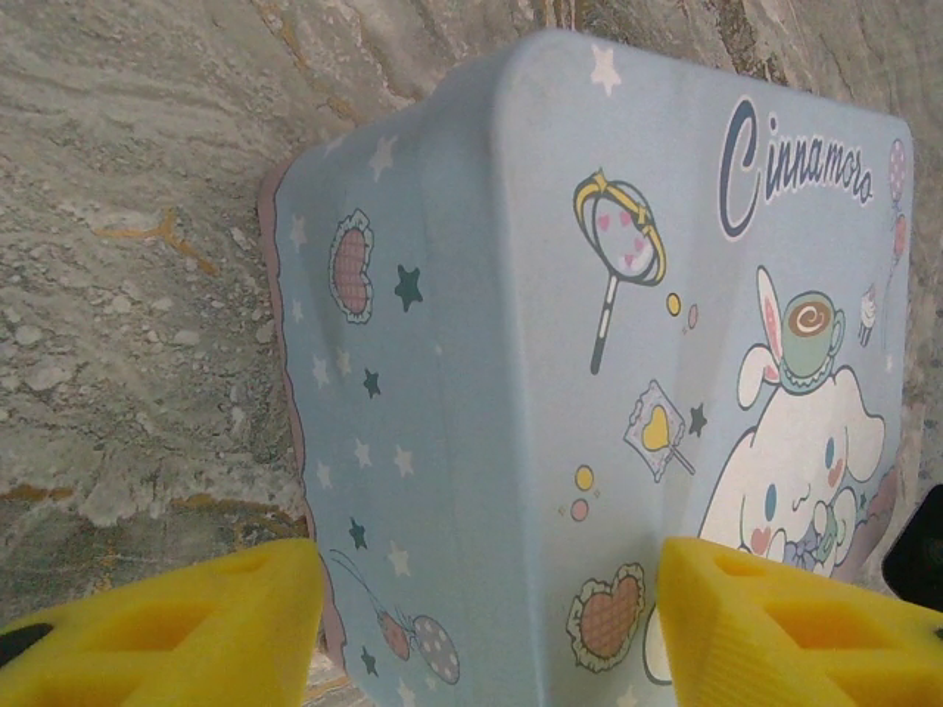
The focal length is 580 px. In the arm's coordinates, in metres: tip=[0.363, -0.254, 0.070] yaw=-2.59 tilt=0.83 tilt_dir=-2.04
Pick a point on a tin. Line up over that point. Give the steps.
Tin: pixel (485, 368)
Where the gripper would land: (486, 571)
Offset right in the picture ≈ -0.012 m
Offset up in the picture ≈ 0.034 m
Picture right, in the arm's axes = (cos(yaw), sin(yaw)) = (cos(-2.59), sin(-2.59)) = (-0.852, -0.524)
Picture up, in the arm's axes = (-sin(yaw), cos(yaw)) = (0.524, -0.852)
Move = offset right × picture right + offset up × picture up = -0.012 × (-0.852, -0.524) + 0.034 × (0.524, -0.852) = (0.028, -0.023) m
Goal = tip + move = (0.363, -0.254) + (0.028, -0.023) = (0.391, -0.277) m
Length of the move = √(0.028² + (-0.023)²) = 0.036 m
Lined up before moving (within 0.02 m)? 0.036 ≥ 0.02, so no
